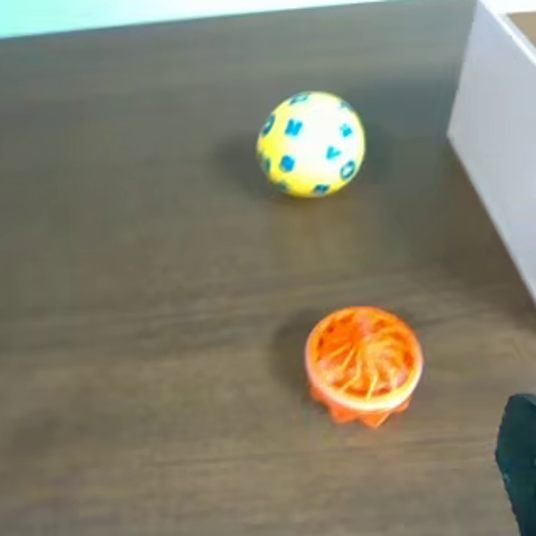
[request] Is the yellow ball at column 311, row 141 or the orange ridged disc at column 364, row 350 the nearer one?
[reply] The orange ridged disc sits closer.
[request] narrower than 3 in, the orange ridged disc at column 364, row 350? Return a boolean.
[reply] True
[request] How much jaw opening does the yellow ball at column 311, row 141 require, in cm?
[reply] About 6.5 cm, judging by the image.
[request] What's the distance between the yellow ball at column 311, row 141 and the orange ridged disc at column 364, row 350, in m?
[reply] 0.131 m or so.
